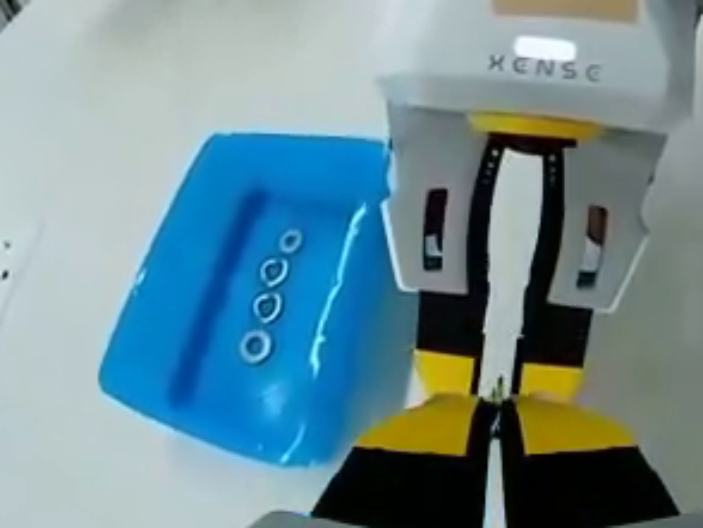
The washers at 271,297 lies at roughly 11.5 in from the camera.
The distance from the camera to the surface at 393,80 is 3.5 in.
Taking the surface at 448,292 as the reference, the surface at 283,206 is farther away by 6.3 in.
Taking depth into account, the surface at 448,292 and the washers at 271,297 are 6.0 in apart.
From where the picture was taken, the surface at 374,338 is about 10.5 in away.
